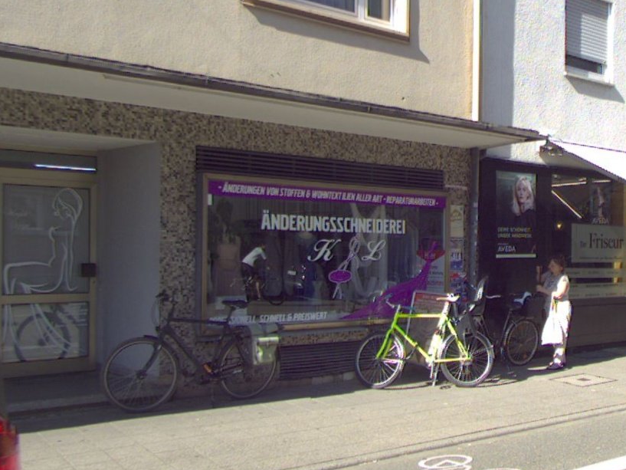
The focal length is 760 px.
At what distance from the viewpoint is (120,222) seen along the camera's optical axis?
28.7ft

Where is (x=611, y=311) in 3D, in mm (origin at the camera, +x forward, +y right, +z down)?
(11741, 4815, 1194)

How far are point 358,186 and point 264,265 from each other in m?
1.44

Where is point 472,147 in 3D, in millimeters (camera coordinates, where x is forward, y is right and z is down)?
(10269, 2182, -1160)

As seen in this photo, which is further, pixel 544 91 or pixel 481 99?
pixel 544 91

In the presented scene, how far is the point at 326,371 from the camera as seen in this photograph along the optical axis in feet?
29.6

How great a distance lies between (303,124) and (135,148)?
1824mm

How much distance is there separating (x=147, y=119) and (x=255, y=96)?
1179 mm

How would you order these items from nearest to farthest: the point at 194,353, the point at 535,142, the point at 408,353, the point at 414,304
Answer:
the point at 194,353, the point at 408,353, the point at 414,304, the point at 535,142

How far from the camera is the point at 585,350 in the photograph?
11419 mm

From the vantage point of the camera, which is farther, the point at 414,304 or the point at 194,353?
the point at 414,304

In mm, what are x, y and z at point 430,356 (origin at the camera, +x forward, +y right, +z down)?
(8815, 1384, 1367)

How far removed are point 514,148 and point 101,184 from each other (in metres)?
5.53

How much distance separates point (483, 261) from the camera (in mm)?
10385

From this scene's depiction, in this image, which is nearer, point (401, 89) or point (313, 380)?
point (313, 380)

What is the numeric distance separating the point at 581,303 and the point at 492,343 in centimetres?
321

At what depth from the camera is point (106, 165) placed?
29.5 feet

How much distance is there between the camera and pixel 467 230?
10261 millimetres

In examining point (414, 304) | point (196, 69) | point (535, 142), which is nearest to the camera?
point (196, 69)

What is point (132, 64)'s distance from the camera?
7.88 m

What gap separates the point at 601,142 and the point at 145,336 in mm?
7589

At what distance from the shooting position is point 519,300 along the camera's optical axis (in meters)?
10.2

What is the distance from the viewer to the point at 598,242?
11676 millimetres
